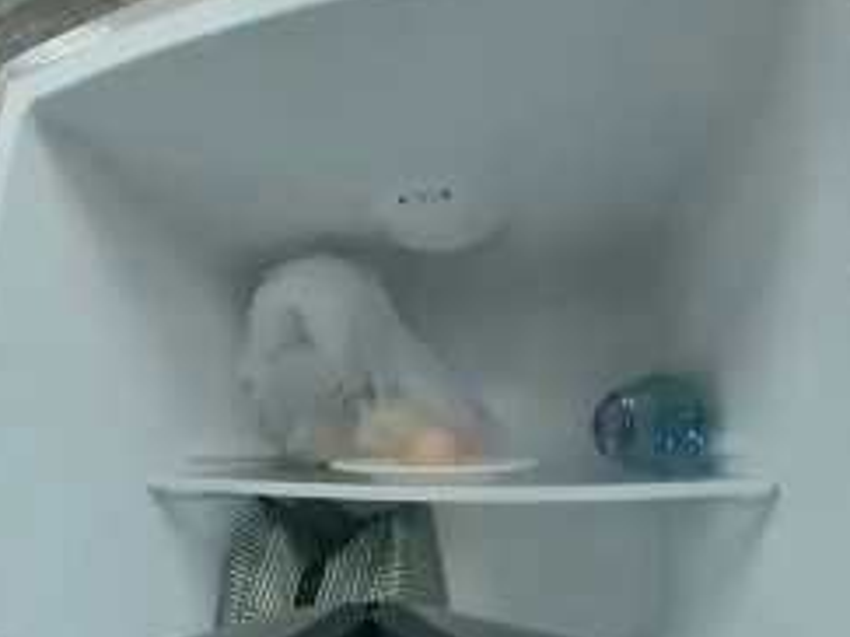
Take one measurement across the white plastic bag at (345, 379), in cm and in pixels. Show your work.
Actual size ≈ 17.7 cm
Edges: (270, 438), (411, 329)
Size in pixels = √((411 − 270)² + (438 − 329)²) = 178 px
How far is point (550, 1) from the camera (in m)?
0.202
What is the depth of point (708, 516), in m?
0.358
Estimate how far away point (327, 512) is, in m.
0.412
